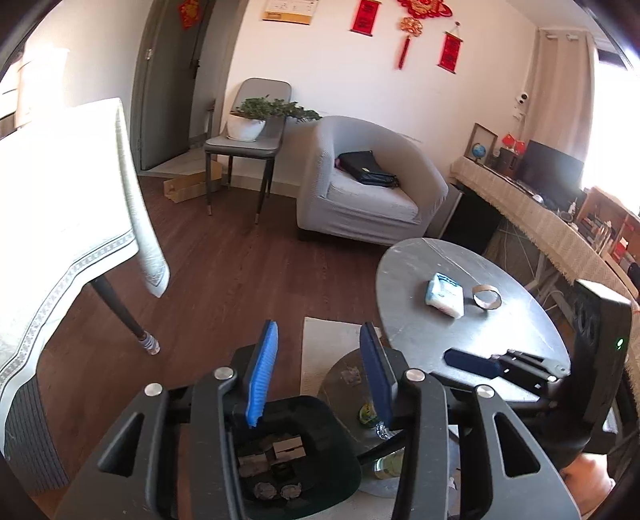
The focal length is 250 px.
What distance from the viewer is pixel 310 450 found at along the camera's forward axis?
50.4 centimetres

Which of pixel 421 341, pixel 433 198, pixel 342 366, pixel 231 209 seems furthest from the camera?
pixel 231 209

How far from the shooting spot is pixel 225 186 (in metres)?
1.68

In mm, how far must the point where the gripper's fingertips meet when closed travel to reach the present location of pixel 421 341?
192

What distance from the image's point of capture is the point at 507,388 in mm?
221

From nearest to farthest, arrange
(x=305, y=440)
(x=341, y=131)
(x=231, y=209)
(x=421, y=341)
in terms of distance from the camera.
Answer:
(x=421, y=341) → (x=305, y=440) → (x=341, y=131) → (x=231, y=209)

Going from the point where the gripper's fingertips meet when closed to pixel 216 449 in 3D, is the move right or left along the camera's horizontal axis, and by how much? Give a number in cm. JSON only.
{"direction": "left", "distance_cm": 2.4}

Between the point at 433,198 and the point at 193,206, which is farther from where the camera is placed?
the point at 193,206

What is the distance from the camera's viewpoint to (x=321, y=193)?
1.09 m

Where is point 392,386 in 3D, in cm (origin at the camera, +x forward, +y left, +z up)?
(7.2, -2.5, -4.0)

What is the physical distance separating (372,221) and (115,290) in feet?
4.01

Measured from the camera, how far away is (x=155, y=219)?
1192mm

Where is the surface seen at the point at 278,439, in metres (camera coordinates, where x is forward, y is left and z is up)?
(0.520, 0.105, -0.455)

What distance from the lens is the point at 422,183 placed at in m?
1.17

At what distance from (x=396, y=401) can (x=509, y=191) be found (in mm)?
1478

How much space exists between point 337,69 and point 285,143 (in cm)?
62.5

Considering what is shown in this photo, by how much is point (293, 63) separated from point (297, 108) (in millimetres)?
391

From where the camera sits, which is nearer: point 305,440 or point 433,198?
point 305,440

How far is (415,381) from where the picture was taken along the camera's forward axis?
70 mm

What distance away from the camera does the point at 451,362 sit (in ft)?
0.60

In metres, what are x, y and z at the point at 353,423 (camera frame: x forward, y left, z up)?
(0.513, -0.085, -0.390)

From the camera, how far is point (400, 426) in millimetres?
62

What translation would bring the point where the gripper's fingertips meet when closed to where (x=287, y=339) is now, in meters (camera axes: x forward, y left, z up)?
(0.699, 0.108, -0.223)

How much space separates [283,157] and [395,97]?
2.895 ft

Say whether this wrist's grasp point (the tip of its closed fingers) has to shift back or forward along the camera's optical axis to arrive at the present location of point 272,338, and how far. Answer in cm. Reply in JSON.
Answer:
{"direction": "back", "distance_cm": 1.8}

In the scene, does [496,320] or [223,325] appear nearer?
[496,320]
